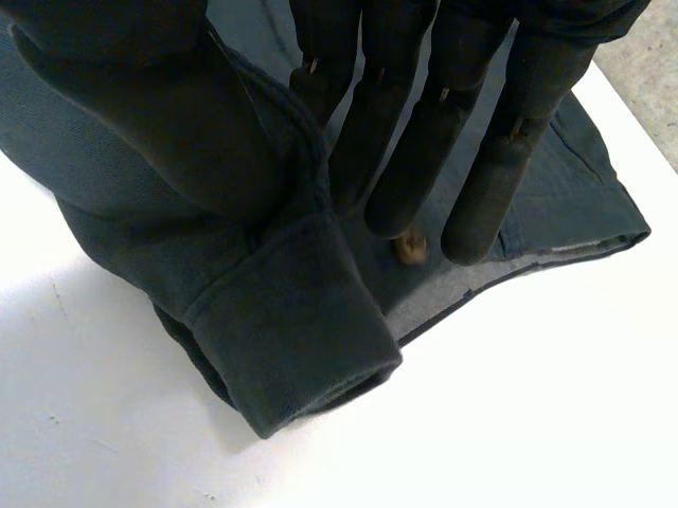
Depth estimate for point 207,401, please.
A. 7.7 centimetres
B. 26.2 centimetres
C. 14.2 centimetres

B. 26.2 centimetres

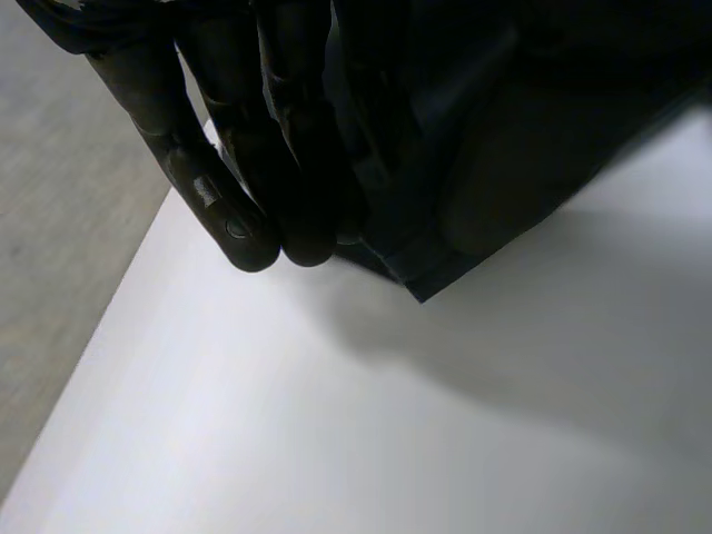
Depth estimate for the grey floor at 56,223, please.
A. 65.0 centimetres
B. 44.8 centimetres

B. 44.8 centimetres

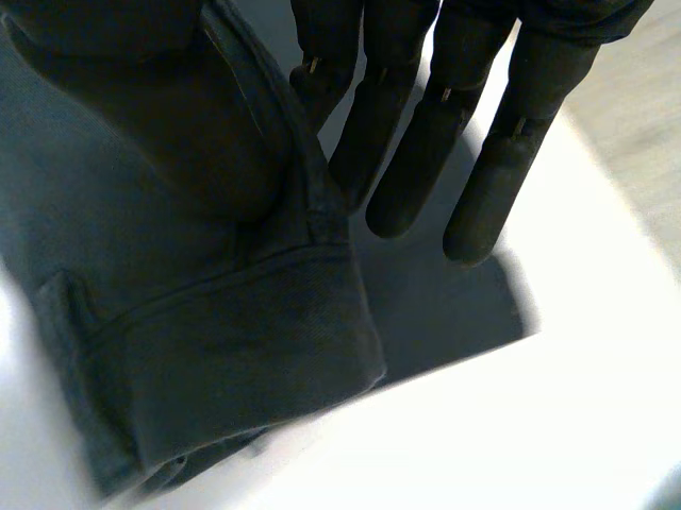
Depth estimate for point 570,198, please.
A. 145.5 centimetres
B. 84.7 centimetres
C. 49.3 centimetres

C. 49.3 centimetres

